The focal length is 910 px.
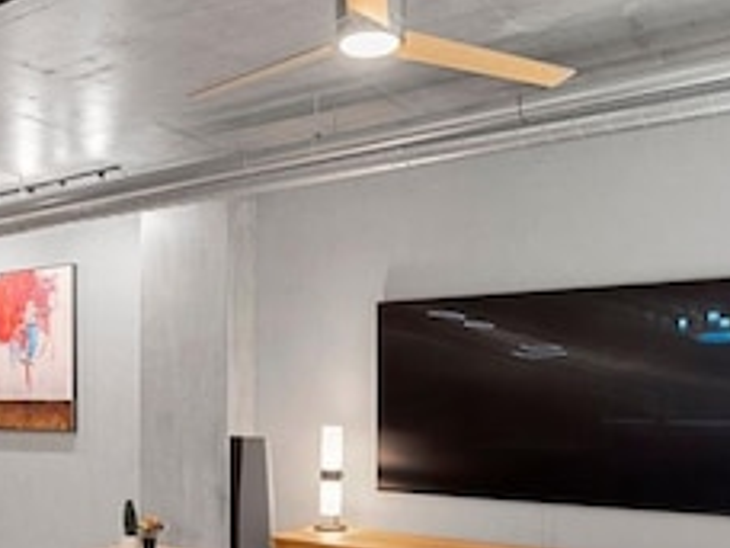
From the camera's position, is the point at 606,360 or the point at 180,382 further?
the point at 180,382

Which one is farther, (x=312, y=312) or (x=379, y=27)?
(x=312, y=312)

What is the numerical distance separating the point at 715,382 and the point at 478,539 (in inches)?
52.7

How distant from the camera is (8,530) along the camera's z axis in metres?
6.46

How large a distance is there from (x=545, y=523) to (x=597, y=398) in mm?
657

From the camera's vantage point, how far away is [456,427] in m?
4.57

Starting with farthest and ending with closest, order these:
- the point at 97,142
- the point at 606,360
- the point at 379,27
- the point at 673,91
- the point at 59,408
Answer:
the point at 59,408 → the point at 97,142 → the point at 606,360 → the point at 673,91 → the point at 379,27

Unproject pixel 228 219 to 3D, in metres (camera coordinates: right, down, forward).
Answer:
(-0.80, -0.29, 5.30)

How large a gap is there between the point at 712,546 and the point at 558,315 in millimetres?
1222

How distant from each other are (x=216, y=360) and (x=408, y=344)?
1.18 metres

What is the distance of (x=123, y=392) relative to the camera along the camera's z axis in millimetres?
6068

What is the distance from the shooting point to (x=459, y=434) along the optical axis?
4554 millimetres

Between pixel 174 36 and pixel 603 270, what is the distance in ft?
7.13

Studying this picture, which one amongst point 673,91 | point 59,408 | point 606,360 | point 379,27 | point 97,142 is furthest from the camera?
point 59,408

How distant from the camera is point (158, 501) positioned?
530 cm

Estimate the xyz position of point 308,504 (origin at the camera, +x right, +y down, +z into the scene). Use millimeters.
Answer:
(-328, 1330, 5024)

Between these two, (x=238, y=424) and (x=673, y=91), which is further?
(x=238, y=424)

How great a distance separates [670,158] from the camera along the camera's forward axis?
4.27 m

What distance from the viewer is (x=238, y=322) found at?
17.2ft

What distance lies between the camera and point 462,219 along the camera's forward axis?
187 inches

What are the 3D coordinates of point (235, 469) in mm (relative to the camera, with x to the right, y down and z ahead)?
(-727, 1095, 4870)

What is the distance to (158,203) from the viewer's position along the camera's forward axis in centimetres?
473

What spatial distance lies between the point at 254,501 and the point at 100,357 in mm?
2016
